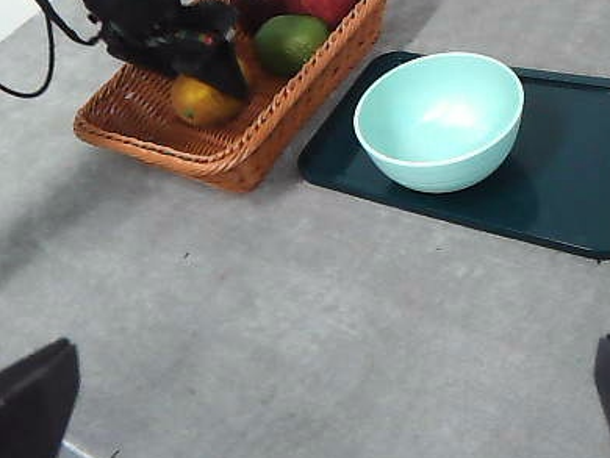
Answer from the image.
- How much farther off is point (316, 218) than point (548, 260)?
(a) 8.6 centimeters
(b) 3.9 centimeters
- a
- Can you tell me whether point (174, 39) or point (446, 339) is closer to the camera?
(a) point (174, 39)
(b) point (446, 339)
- b
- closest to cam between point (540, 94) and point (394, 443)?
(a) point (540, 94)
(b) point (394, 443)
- b
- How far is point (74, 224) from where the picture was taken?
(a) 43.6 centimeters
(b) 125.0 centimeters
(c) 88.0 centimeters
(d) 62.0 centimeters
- d
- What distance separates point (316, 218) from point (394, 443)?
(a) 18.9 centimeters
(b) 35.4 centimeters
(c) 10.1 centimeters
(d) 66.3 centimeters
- a
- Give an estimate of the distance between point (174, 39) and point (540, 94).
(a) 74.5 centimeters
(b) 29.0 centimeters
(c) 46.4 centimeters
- b
